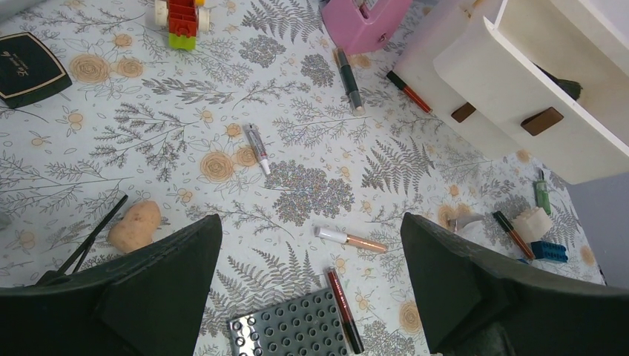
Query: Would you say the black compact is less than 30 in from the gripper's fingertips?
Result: yes
